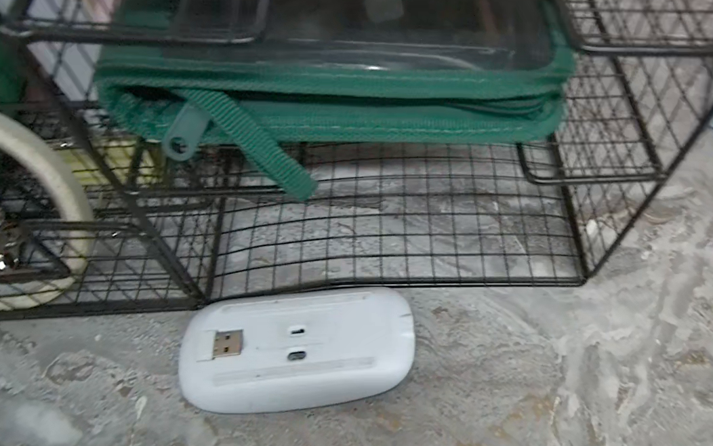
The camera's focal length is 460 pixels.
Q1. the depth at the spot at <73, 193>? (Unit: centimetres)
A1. 24.1 centimetres

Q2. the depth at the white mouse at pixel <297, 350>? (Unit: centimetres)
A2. 21.7 centimetres

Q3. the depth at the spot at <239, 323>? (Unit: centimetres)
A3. 22.9 centimetres

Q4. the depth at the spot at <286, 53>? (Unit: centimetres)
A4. 17.3 centimetres

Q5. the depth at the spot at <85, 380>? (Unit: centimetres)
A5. 24.8 centimetres

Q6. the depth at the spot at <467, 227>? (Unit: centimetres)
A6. 27.1 centimetres

